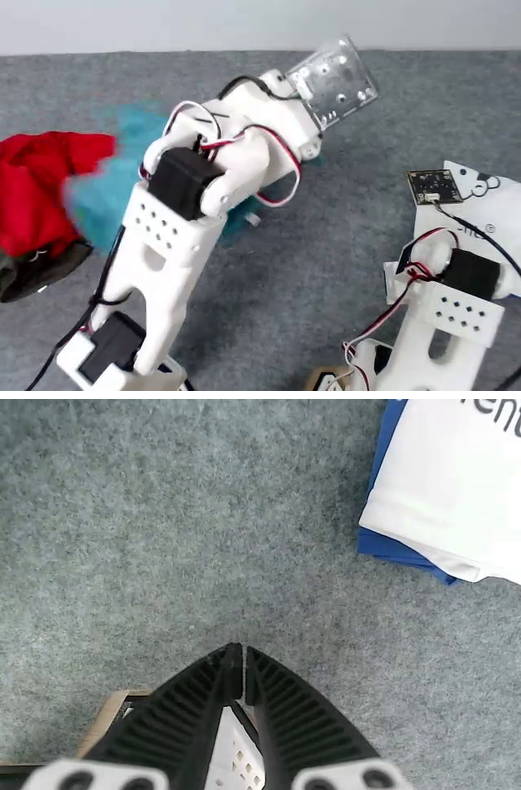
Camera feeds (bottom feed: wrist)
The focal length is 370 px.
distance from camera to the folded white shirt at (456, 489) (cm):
17
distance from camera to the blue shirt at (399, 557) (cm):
19
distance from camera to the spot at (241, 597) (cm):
22
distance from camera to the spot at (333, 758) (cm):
8
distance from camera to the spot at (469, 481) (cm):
17
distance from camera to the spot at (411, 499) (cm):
17
